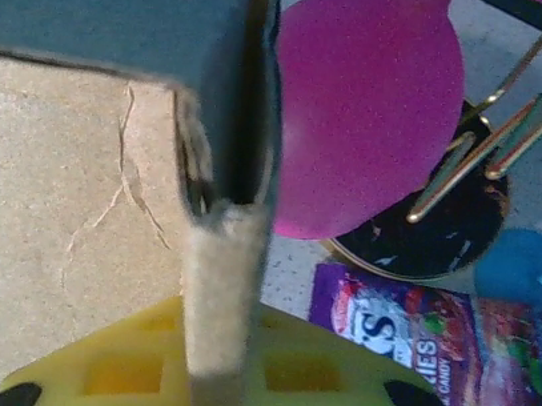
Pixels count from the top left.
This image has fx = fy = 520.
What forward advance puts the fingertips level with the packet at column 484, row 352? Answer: 15.2 centimetres
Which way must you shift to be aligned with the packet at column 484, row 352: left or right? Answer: Right
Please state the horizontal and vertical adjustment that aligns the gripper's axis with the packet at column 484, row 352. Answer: Right 16.6 centimetres, down 18.3 centimetres
